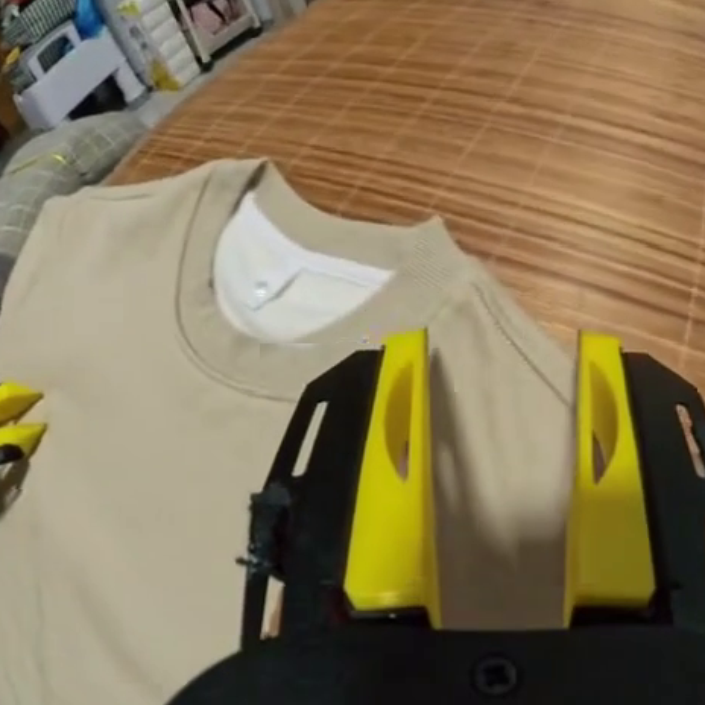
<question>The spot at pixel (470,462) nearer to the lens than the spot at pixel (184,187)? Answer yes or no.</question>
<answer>yes</answer>
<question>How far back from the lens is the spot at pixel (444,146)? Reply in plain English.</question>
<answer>Estimated at 30.6 cm.</answer>
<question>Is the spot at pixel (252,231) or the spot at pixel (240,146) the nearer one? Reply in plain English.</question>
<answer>The spot at pixel (252,231) is the nearer one.</answer>
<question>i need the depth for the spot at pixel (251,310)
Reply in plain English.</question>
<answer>About 28.3 cm from the camera.</answer>
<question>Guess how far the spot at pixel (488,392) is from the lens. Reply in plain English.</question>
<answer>Roughly 20.2 cm from the viewpoint.</answer>
